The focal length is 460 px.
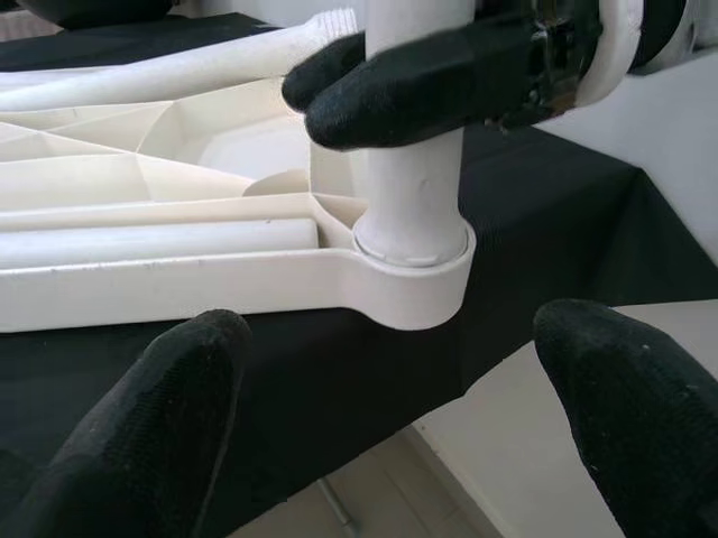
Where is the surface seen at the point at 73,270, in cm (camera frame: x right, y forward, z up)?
(-14.0, 22.0, -0.1)

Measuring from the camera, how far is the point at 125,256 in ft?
0.745

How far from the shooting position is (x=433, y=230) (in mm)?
208

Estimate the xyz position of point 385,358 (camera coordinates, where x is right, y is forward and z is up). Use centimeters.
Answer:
(1.3, 27.0, -5.2)

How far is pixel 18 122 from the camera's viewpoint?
372mm

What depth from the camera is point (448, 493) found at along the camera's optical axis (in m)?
0.856

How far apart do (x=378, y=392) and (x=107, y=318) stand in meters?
0.157

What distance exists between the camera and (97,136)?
349 millimetres

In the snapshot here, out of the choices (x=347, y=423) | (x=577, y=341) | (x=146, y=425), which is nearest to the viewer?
(x=146, y=425)

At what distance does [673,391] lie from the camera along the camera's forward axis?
0.210 ft

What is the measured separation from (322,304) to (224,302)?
0.051m

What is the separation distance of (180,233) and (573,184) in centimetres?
27.7

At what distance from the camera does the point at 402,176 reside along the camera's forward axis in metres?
0.191

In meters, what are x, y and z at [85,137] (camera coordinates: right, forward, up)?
(-0.212, 0.347, 0.101)

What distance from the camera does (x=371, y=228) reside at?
221mm

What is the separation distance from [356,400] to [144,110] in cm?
29.2

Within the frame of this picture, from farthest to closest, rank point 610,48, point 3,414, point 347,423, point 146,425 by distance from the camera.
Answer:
point 347,423 > point 3,414 > point 610,48 > point 146,425

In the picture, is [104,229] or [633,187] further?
[633,187]

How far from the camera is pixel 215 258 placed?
226 mm

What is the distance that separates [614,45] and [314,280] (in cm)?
16.0

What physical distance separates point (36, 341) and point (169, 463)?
0.702 ft

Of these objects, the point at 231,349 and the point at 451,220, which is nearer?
the point at 231,349

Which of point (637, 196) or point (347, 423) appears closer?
point (347, 423)
